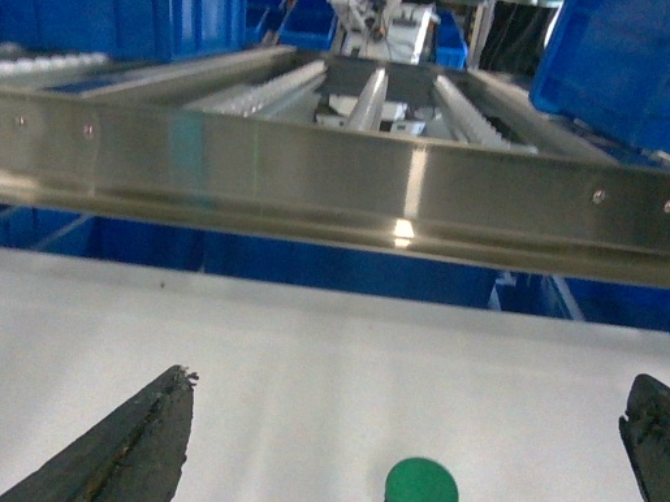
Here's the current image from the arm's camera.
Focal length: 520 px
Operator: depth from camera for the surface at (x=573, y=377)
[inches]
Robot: 17.6 inches
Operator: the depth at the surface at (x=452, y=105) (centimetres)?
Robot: 84.6 centimetres
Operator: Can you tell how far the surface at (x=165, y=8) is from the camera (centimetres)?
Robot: 86.5 centimetres
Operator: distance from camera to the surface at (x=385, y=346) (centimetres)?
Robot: 45.9 centimetres
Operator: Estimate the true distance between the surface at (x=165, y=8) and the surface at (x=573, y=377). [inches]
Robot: 32.0 inches
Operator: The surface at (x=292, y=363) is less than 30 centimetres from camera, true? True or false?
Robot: false
